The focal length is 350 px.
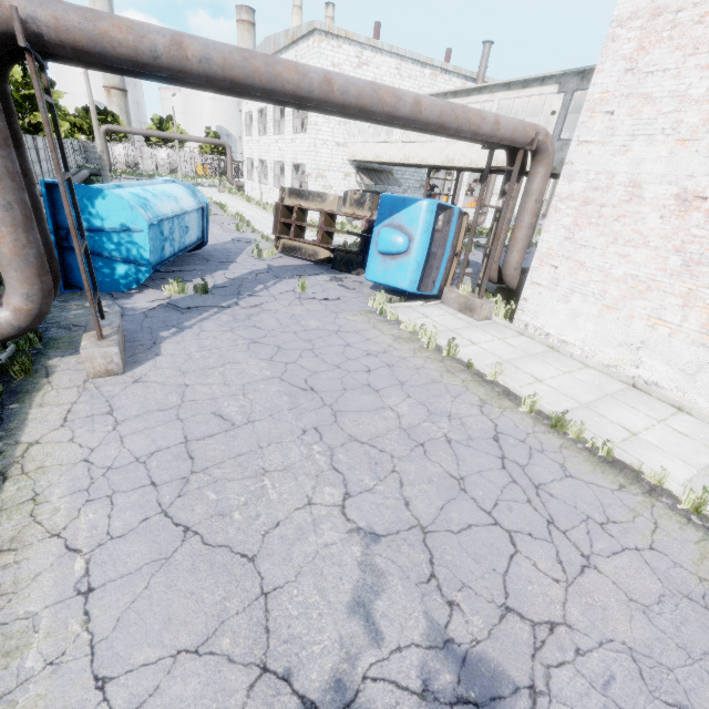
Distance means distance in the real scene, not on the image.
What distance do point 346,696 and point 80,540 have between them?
314cm

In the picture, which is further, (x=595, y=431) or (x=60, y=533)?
(x=595, y=431)

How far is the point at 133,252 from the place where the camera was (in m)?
9.85

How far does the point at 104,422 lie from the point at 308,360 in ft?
12.5

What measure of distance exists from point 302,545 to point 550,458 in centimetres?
419

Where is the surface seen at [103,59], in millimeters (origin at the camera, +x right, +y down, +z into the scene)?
(-3500, -4119, 4945)

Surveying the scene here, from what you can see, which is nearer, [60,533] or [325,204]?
[60,533]

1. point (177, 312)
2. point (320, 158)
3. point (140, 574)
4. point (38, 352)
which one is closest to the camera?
point (140, 574)

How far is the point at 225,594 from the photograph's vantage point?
3.50 m

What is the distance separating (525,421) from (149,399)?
6761 mm

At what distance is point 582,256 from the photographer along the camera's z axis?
9000 mm

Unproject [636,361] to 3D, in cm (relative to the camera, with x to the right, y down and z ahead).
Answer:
(661, 17, 831)

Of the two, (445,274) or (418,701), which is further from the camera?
(445,274)

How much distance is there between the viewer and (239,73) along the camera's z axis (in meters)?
5.64

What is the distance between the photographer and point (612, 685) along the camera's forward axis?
3.16 m

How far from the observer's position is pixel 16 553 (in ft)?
11.9

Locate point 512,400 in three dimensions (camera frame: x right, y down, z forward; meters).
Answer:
(3.22, 0.94, 7.23)

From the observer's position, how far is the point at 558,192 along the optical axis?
9258 millimetres

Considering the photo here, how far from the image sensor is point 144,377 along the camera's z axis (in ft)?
21.8

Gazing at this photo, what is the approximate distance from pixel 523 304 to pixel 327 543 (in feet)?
30.3

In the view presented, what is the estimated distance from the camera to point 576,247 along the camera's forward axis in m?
9.08

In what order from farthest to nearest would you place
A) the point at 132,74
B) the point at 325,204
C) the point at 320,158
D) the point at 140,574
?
the point at 320,158 → the point at 325,204 → the point at 132,74 → the point at 140,574

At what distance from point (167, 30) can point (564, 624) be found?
8924 millimetres
